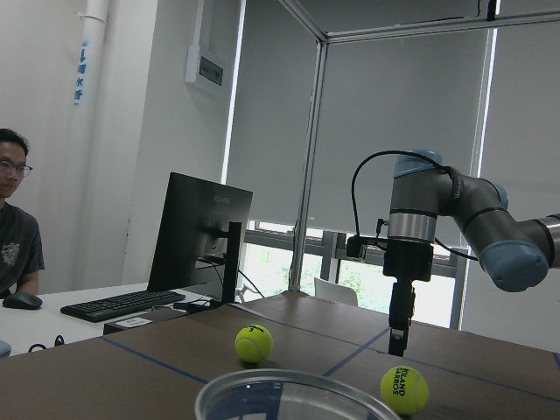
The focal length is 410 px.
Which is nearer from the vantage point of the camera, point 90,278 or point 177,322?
point 177,322

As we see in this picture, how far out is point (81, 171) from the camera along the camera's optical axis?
7.976ft

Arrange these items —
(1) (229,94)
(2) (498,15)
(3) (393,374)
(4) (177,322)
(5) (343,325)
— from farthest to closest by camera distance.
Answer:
(1) (229,94), (2) (498,15), (5) (343,325), (4) (177,322), (3) (393,374)

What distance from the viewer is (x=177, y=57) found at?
2546 mm

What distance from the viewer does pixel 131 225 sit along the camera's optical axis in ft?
7.665

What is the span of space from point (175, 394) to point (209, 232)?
693 millimetres

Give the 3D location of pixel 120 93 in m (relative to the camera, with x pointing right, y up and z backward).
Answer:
(-0.948, 0.704, -2.409)

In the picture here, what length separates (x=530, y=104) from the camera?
2.223 meters

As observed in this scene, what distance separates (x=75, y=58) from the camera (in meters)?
2.501

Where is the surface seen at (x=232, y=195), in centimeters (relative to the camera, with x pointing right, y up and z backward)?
(-15.9, 5.4, -135.5)

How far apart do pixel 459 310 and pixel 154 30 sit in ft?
7.928

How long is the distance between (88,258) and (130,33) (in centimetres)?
136.2

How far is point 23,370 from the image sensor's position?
0.593 m

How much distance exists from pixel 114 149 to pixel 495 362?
220.5cm

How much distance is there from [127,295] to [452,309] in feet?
6.155

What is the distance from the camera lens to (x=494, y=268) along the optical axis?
0.564 metres

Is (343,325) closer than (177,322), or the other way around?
(177,322)

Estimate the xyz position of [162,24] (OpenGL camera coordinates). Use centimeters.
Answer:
(-70.0, 111.1, -241.3)

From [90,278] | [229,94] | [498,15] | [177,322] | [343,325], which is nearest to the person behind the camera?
[177,322]

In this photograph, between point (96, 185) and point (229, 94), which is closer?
point (96, 185)

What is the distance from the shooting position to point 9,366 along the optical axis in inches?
23.62

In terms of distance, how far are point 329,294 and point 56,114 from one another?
192.7 cm

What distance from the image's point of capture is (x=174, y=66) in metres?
2.531
